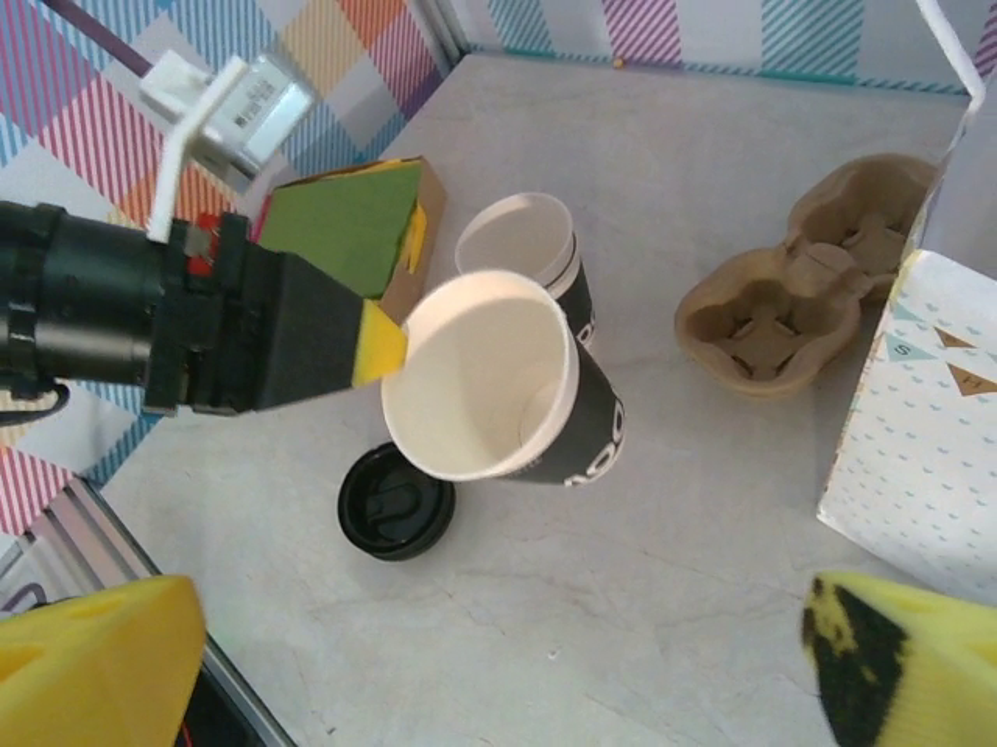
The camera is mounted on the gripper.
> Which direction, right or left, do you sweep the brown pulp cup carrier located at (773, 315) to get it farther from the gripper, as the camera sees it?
right
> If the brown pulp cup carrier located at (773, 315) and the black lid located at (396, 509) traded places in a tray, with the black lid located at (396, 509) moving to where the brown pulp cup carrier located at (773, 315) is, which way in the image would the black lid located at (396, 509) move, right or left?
right
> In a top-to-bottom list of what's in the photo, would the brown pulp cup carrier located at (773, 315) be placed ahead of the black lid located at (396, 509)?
yes
